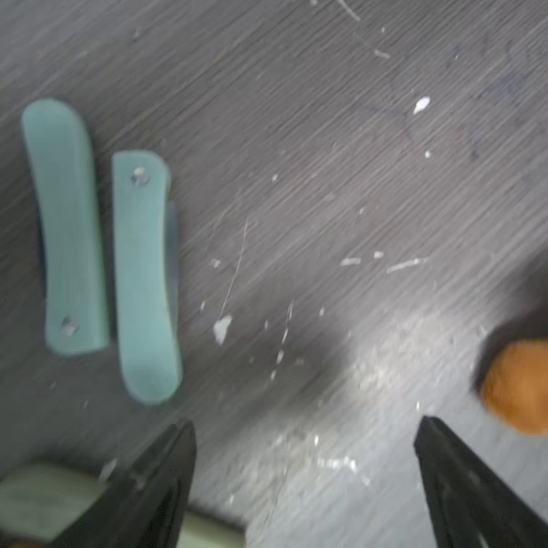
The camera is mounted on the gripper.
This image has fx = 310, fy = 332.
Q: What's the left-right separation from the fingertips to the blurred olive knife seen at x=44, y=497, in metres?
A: left 0.098
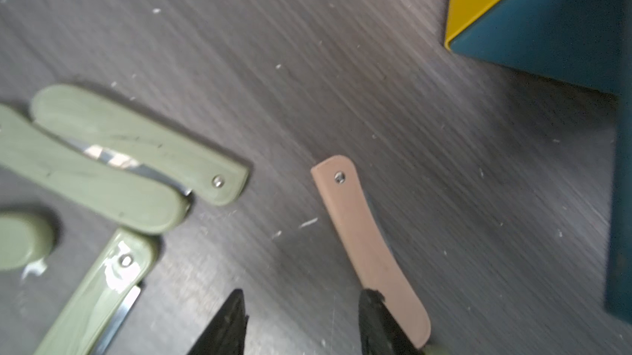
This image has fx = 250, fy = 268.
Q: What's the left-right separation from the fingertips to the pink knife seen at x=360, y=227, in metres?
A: right 0.026
